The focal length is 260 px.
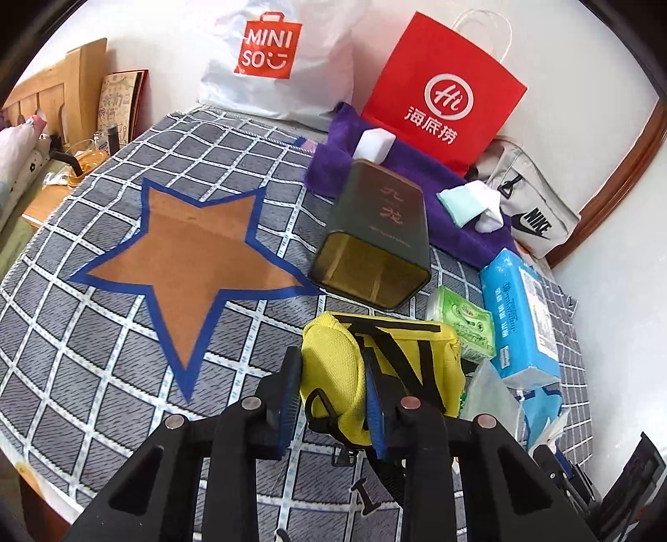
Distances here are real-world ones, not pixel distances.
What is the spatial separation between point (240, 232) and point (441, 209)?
0.302 m

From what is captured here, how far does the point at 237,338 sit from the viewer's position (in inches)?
6.22

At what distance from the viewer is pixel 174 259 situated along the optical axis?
0.551ft

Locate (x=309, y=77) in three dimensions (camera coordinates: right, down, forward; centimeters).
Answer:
(-2.7, -28.9, 26.0)

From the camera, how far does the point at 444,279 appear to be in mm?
273

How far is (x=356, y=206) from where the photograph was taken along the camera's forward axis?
0.179 m

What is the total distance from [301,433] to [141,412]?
0.102 metres

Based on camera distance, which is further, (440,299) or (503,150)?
(503,150)

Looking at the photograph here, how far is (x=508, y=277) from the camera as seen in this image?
250 millimetres

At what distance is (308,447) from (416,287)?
0.445ft

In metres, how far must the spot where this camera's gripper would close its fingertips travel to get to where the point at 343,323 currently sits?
0.019

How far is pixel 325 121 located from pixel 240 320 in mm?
339

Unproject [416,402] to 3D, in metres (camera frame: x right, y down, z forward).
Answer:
(0.029, 0.037, 0.076)

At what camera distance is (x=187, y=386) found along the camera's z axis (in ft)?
0.428

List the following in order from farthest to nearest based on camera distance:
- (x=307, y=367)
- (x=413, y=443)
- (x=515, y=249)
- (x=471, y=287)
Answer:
(x=515, y=249) → (x=471, y=287) → (x=307, y=367) → (x=413, y=443)

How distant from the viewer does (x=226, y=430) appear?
0.063 m

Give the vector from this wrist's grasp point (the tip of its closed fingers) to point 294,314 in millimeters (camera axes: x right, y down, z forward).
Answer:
(-25, -17, 54)

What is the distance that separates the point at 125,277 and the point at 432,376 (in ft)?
0.707

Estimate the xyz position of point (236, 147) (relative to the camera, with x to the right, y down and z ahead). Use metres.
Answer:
(-0.116, -0.177, 0.270)

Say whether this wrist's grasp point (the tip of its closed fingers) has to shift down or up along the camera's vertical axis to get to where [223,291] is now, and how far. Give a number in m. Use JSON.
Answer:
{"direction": "up", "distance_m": 0.033}

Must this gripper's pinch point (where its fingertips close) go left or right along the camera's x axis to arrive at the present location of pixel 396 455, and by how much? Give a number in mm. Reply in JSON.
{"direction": "right", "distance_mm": 20}

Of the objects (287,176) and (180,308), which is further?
(287,176)

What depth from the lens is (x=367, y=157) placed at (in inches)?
11.97

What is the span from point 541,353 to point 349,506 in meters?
0.229

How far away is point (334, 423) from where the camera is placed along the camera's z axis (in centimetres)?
9.9

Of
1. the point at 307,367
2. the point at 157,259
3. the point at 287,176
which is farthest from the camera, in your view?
the point at 287,176
